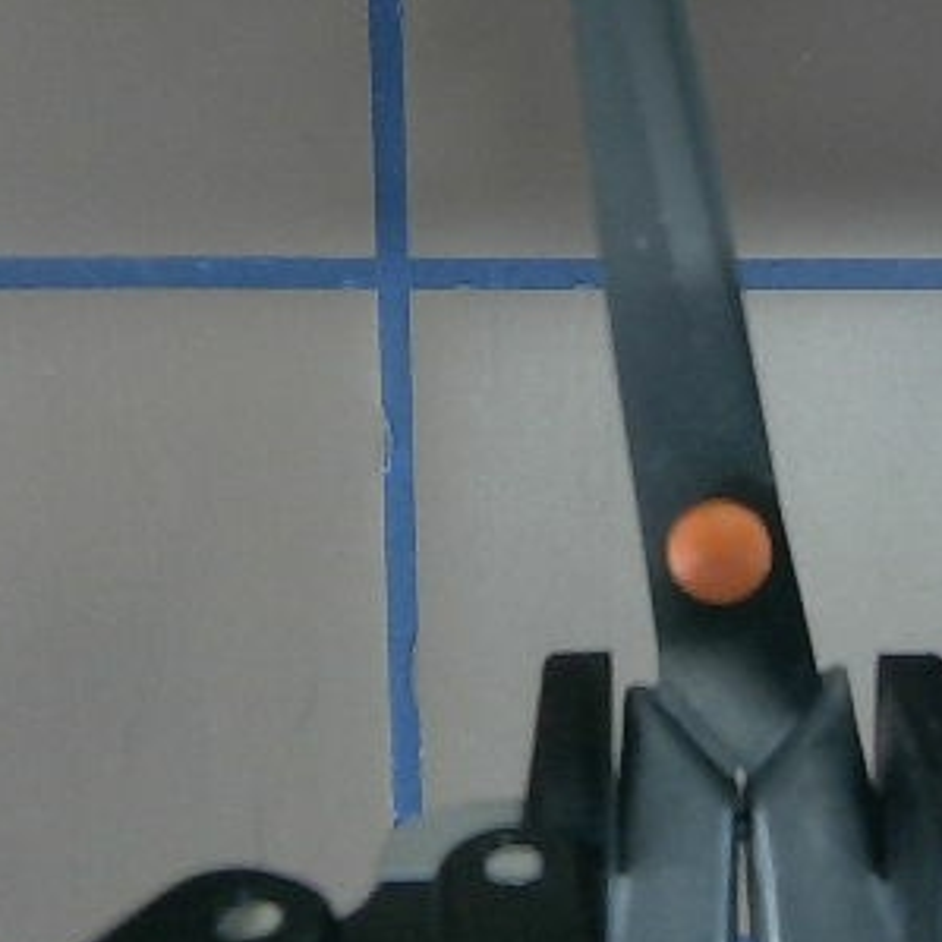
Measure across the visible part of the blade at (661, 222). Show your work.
Physical span ≈ 1.3 cm
Endpoints: (600, 234), (724, 210)
Span in pixels = √((724 - 600)² + (234 - 210)²) = 126 px
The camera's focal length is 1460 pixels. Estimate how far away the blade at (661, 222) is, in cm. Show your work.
Distance from the camera = focal length × physical span / span in pixels = 1460 × 1.3 / 126 = 15.1 cm
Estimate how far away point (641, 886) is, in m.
0.136
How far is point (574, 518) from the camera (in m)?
0.471
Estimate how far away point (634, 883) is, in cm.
13.6
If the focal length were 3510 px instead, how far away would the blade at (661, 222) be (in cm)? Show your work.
Distance from the camera = focal length × physical span / span in pixels = 3510 × 1.3 / 126 = 36.2 cm
